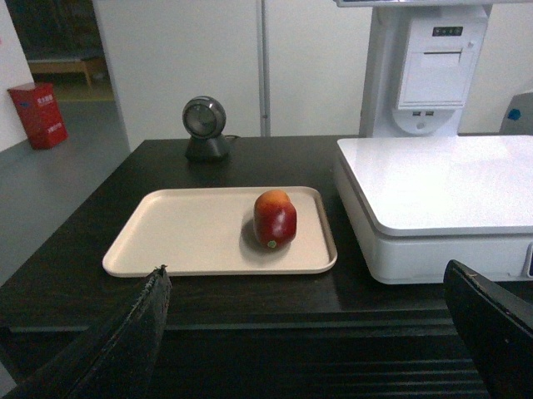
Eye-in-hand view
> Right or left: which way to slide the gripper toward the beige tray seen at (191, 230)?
Left
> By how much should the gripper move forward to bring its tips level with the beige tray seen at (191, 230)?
33.6 centimeters
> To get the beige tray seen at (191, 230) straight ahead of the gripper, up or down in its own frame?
Down
